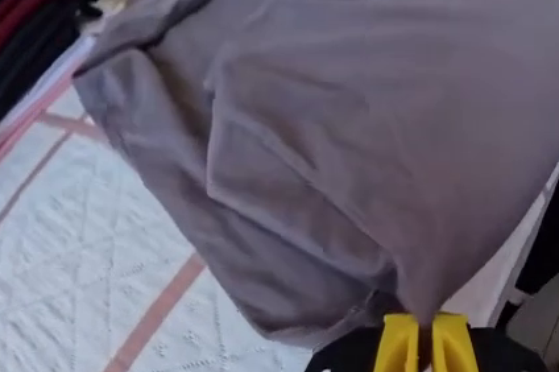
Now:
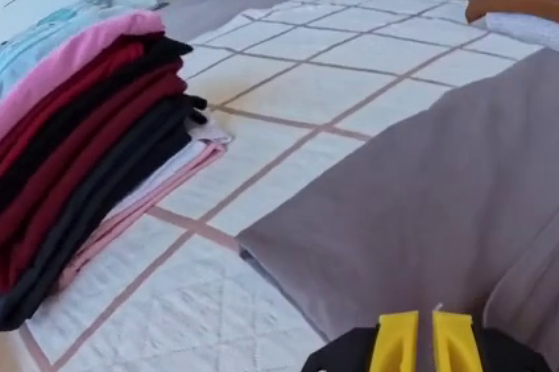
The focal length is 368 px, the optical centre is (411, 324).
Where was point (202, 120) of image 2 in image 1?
[96, 14]
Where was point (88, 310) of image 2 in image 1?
out of view
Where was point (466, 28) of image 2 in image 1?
out of view
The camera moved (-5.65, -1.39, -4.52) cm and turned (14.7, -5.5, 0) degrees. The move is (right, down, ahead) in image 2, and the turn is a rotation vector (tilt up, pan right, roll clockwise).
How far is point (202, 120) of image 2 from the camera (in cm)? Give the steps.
Same point in image 1: (96, 14)
Lens distortion: too large to triangulate
Estimated depth ≈ 36.9 cm
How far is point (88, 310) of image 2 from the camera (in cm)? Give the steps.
Same point in image 1: out of view, so can't triangulate
Estimated depth ≈ 26.6 cm
